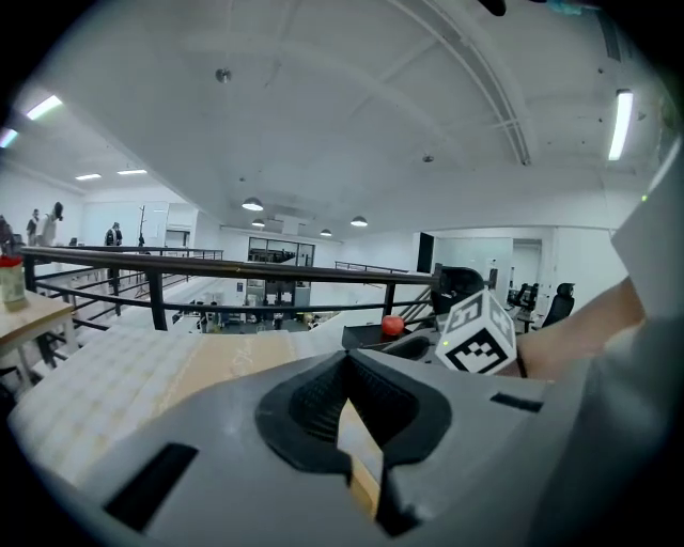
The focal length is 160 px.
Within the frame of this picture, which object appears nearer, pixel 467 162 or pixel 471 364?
pixel 471 364

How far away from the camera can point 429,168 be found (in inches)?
125.10

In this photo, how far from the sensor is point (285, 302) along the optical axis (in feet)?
25.554

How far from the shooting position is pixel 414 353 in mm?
246

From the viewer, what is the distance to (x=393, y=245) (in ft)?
18.204

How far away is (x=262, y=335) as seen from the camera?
22.05 inches

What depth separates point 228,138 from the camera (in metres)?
2.270

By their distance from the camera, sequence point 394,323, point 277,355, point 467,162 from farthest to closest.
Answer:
1. point 467,162
2. point 394,323
3. point 277,355

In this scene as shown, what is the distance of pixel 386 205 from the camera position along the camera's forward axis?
5111 millimetres

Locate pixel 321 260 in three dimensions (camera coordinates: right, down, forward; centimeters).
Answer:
(-106.0, -49.2, 738.0)

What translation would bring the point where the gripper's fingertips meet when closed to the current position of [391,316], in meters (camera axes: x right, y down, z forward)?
(0.170, 0.120, 0.469)

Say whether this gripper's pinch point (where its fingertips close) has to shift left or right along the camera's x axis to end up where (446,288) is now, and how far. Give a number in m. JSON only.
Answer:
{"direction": "right", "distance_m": 0.597}

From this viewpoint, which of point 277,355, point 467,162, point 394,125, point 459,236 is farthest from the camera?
point 459,236

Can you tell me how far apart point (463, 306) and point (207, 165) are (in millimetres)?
4822

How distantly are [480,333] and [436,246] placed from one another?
6.319 meters

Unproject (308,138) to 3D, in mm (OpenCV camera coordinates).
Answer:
(-715, -2655, 2655)

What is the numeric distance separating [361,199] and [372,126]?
282.7cm

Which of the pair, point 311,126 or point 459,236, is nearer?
point 311,126

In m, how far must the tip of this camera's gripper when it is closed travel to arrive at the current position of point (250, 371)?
0.424

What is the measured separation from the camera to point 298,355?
482 mm

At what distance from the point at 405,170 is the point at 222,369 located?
4.490m

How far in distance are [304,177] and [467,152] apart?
4009mm

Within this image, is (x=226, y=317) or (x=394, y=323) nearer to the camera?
(x=394, y=323)

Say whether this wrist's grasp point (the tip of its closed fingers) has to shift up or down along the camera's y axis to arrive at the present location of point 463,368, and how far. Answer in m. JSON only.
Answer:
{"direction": "down", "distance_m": 0.052}

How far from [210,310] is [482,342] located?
961 millimetres

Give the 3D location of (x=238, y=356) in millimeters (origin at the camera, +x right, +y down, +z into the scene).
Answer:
(-321, 262, 408)

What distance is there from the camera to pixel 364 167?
352.1cm
